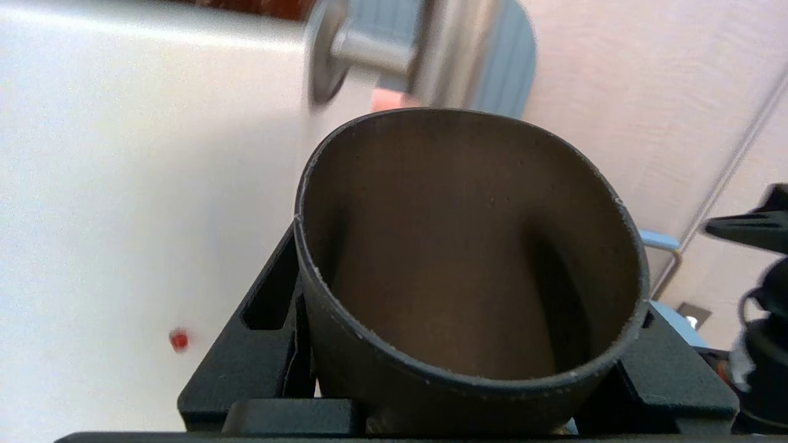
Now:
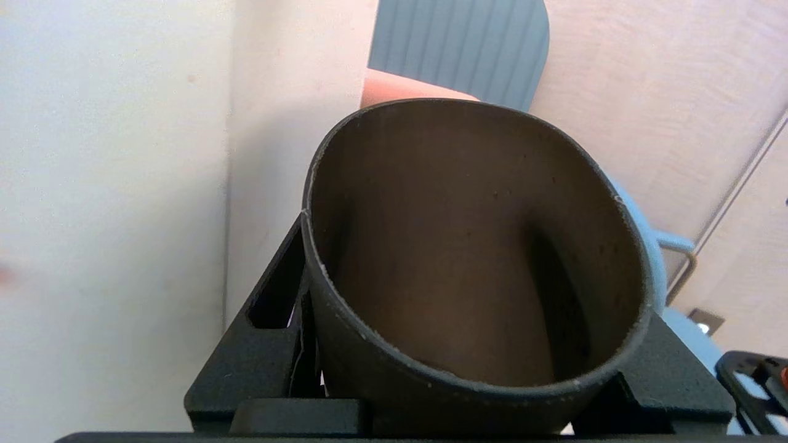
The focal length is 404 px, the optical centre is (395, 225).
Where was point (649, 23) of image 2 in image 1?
[629, 37]
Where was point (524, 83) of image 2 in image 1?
[515, 94]
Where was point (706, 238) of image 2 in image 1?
[690, 237]
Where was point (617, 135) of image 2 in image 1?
[603, 142]
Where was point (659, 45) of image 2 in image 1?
[640, 57]
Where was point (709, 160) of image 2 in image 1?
[691, 164]
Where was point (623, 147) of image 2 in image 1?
[610, 153]
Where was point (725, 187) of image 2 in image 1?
[707, 189]
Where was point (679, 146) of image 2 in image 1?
[662, 150]
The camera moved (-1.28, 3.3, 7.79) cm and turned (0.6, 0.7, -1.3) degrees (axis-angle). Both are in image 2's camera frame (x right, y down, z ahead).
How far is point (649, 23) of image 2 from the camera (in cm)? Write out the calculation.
In image 1: (629, 37)
Lens distortion: small
Corrected for the turn = (629, 37) rotated by (-0.6, -0.7, 1.3) degrees = (625, 49)
Shift in y = 49 − 23 = 26 px
Pixels from centre = 49 − 225 = -176 px
Depth = (focal length × move down − pixels from centre × move ahead) ÷ shift = (404 × 3.3 − (-176) × 7.79) ÷ 26 = (1333.2 − (-1371.04)) ÷ 26 = 2704.24 ÷ 26 = 104.0 cm
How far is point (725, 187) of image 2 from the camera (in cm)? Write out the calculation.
In image 1: (707, 189)
Lens distortion: small
Corrected for the turn = (707, 189) rotated by (-0.6, -0.7, 1.3) degrees = (700, 201)
Shift in x = 700 − 725 = -25 px
Pixels from centre = 700 − 395 = 305 px
Depth = (focal length × move right − pixels from centre × move ahead) ÷ shift = (404 × (-1.28) − 305 × 7.79) ÷ (-25) = (-517.12 − 2375.95) ÷ (-25) = -2893.07 ÷ (-25) = 115.7 cm
